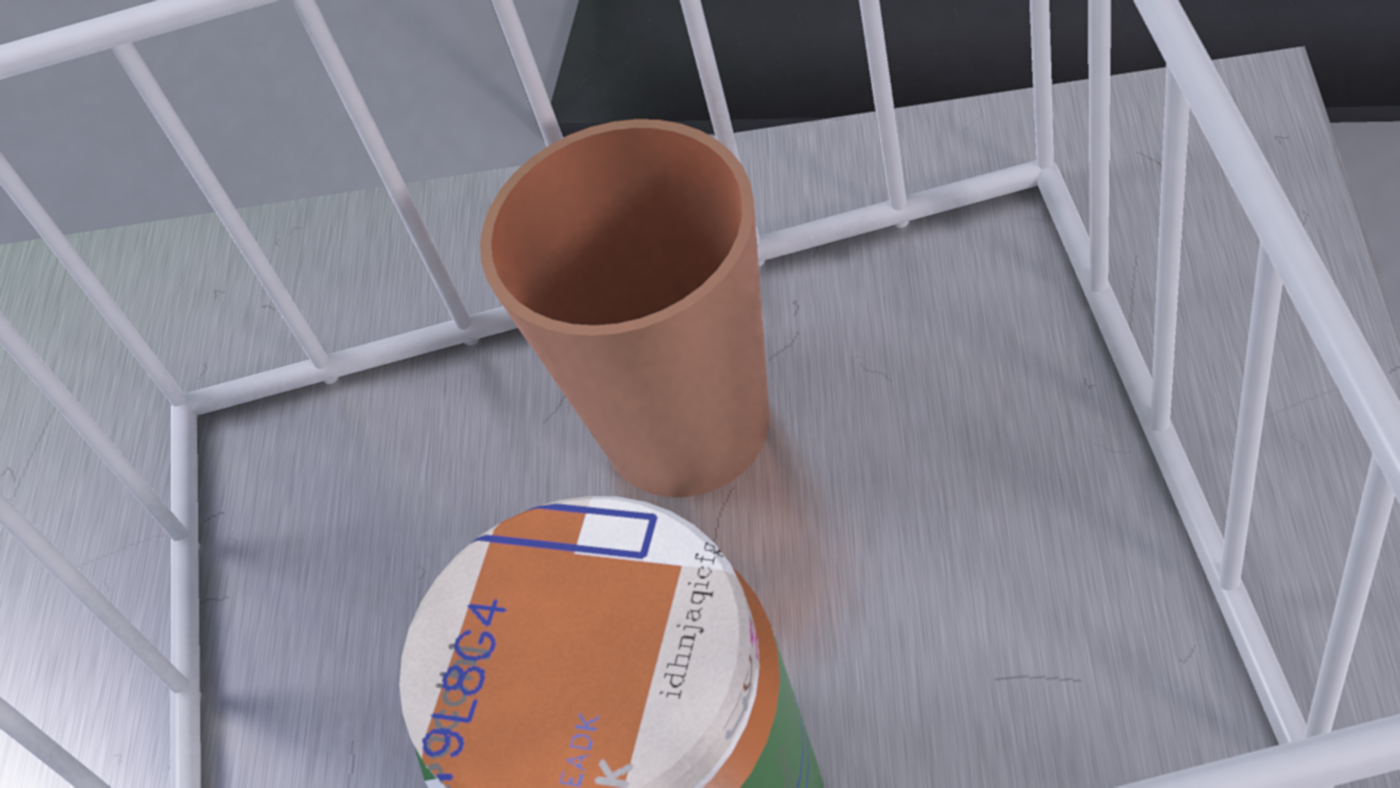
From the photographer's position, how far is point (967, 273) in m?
0.518

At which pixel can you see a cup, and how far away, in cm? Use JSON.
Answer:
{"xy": [630, 259], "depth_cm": 48.3}

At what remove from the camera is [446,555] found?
0.495 metres

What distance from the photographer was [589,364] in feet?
1.393

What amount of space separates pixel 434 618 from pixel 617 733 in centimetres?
5.1

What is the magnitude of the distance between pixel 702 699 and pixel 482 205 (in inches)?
10.85

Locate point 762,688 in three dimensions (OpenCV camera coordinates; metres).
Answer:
(0.013, 0.062, 0.357)

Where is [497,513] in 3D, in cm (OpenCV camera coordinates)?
(-6.0, 3.5, 50.0)

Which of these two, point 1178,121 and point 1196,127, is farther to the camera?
point 1196,127

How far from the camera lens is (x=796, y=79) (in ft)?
4.784

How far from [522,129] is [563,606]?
1.195 meters

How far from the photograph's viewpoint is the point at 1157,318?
0.424 metres

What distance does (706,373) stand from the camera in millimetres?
438

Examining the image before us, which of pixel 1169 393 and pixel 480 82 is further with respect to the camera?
pixel 480 82

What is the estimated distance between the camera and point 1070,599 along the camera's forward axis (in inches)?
17.68

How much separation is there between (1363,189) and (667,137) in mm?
1001

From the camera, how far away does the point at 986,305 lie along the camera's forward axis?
1.671 ft

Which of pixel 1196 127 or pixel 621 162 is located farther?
pixel 1196 127
